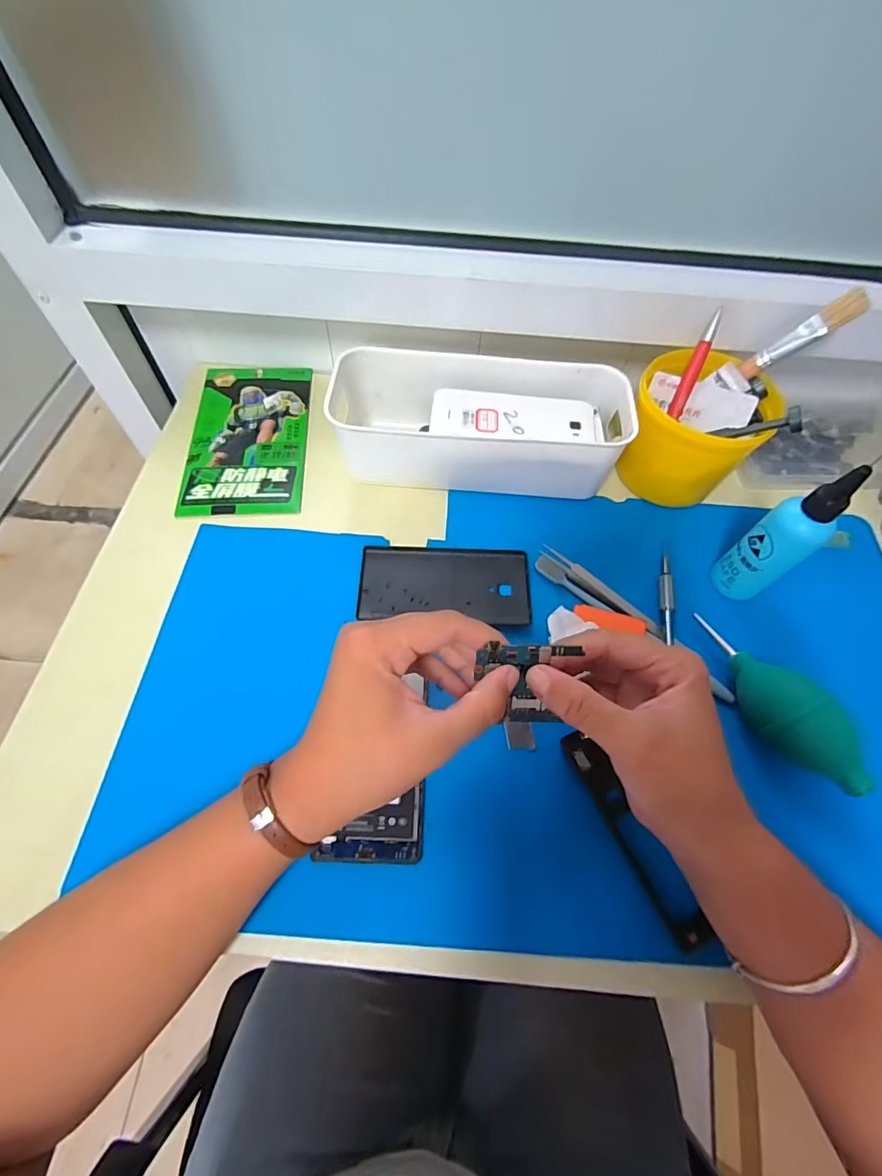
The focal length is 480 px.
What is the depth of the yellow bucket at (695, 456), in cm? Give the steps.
Edges: (689, 349), (635, 496)
Actual size ~ 13.7 cm
Apparent size = sqrt((689 - 635)**2 + (496 - 349)**2) = 157 px
Depth = focal length * actual size / apparent size = 480 * 13.7 / 157 = 41.9 cm
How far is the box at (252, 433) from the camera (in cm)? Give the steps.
Edges: (244, 368), (244, 515)
Actual size ~ 14.3 cm
Apparent size = 515 - 368 = 147 px
Depth = focal length * actual size / apparent size = 480 * 14.3 / 147 = 46.7 cm
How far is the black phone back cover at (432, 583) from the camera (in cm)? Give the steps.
Edges: (358, 584), (530, 593)
Actual size ~ 14.1 cm
Apparent size = sqrt((530 - 358)**2 + (593 - 584)**2) = 172 px
Depth = focal length * actual size / apparent size = 480 * 14.1 / 172 = 39.3 cm
